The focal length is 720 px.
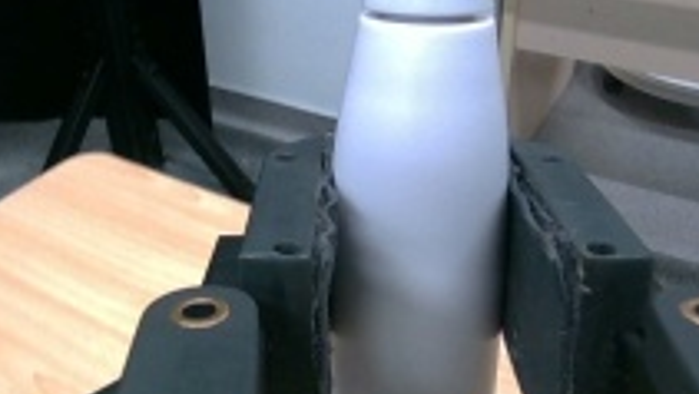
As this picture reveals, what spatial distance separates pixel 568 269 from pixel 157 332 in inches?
1.66

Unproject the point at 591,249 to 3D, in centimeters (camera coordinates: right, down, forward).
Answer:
(2.5, 0.5, 7.5)

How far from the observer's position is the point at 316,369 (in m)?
0.08

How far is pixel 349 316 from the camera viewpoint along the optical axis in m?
0.10

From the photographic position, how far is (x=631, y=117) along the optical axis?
5.697 feet

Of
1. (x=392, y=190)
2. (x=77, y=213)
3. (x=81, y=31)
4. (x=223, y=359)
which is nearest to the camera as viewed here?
(x=223, y=359)

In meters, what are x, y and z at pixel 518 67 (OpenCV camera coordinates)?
(0.342, -0.263, 1.445)

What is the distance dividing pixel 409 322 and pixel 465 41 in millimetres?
36

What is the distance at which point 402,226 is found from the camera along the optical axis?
89mm

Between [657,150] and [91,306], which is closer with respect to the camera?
[91,306]

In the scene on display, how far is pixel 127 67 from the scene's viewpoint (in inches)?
57.22

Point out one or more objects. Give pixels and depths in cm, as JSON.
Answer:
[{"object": "white electric toothbrush", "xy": [422, 167], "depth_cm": 8.7}]

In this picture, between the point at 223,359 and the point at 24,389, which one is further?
the point at 24,389

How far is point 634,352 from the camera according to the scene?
74mm

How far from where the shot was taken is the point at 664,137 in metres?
1.66

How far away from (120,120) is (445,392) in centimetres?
152.1

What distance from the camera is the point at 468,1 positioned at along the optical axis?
0.275 feet

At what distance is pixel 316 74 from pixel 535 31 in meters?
0.52
